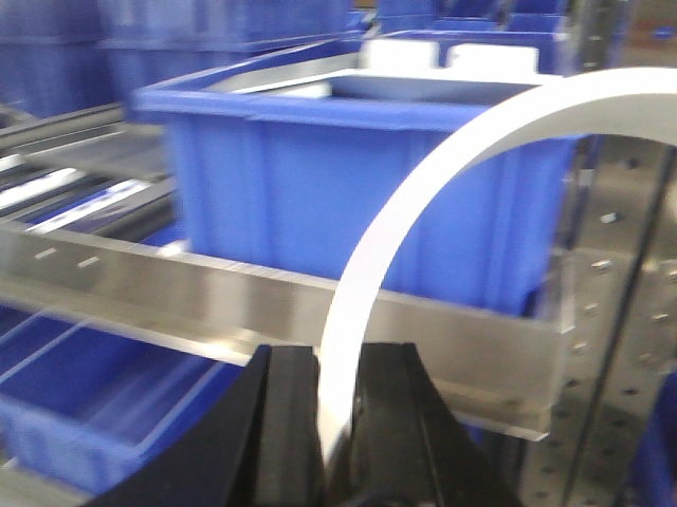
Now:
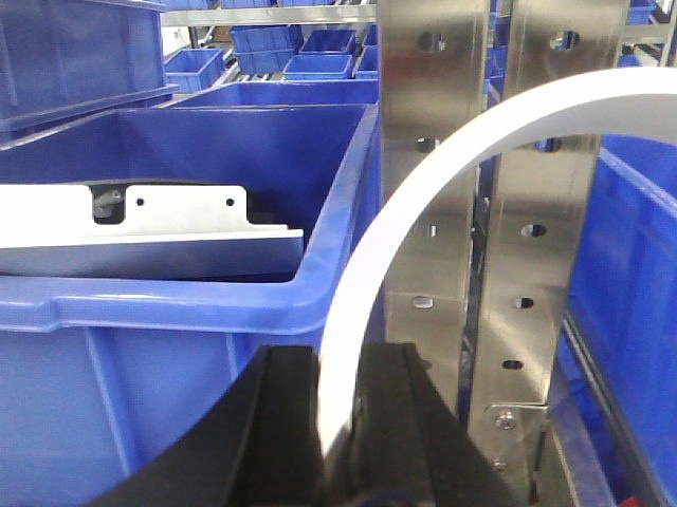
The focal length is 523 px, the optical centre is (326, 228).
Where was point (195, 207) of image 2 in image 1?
[486, 64]
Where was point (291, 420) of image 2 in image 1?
on the gripper
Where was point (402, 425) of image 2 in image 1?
on the gripper
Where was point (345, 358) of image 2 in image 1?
on the gripper
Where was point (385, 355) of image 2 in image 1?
on the gripper
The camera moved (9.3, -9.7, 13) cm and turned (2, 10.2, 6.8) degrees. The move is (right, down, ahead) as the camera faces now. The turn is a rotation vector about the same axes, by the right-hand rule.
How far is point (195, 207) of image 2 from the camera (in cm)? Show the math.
Same point in image 1: (486, 64)
Lens distortion: small
Corrected for the turn = (486, 64) rotated by (-2, -10.2, -6.8) degrees = (369, 77)
Disparity in x = 369 − 195 = 174 px
Pixels from centre = 369 − 326 = 43 px
Depth = (focal length × move right − pixels from centre × move ahead) ÷ disparity = (523 × 9.3 − 43 × 13) ÷ 174 = (4863.9 − 559) ÷ 174 = 4304.9 ÷ 174 = 24.7 cm
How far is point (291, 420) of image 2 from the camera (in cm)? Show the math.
Same point in image 1: it moves with the camera, so can't triangulate
Depth ≈ 8.8 cm
